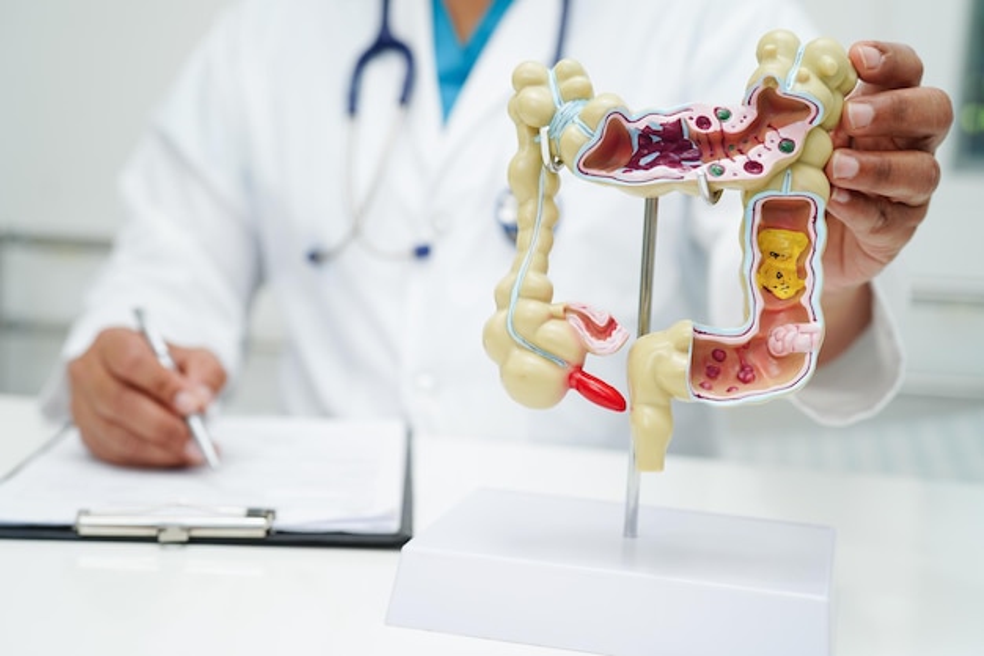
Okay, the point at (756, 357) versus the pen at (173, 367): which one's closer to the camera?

point at (756, 357)

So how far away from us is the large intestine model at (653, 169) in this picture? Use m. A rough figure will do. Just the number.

0.84

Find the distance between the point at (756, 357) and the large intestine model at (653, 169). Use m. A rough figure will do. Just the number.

0.10

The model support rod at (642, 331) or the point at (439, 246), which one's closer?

model support rod at (642, 331)

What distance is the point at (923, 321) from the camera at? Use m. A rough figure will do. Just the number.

1.69

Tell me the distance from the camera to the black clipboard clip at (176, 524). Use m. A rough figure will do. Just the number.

0.95

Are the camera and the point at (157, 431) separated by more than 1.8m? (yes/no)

no

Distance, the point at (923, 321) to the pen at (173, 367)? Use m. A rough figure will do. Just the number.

0.82

